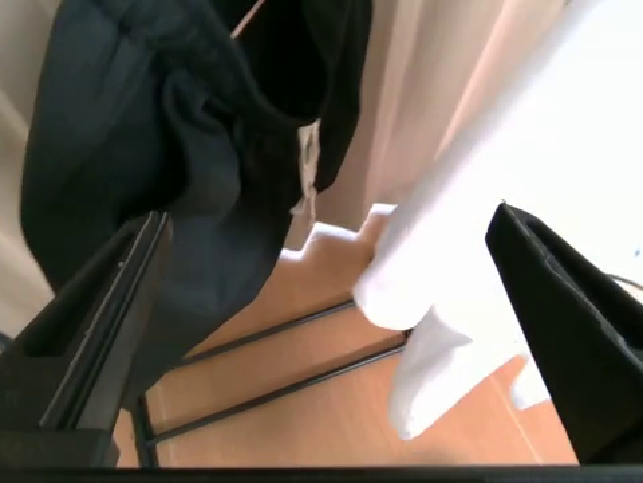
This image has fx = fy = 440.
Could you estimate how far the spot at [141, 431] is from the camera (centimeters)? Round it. 101 cm, roughly.
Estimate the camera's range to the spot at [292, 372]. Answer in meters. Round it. Depth: 1.12 m.
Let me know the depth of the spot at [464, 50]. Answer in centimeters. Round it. It's roughly 83 cm from the lens.
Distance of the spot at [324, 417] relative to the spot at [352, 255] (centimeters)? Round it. ~46 cm
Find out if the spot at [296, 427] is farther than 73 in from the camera No
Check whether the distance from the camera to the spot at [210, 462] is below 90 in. Yes
